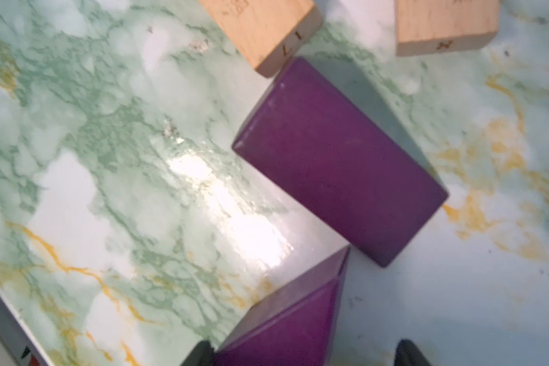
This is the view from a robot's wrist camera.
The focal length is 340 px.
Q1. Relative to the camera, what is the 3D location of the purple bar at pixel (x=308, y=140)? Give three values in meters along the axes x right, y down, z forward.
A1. (0.004, -0.007, 0.093)

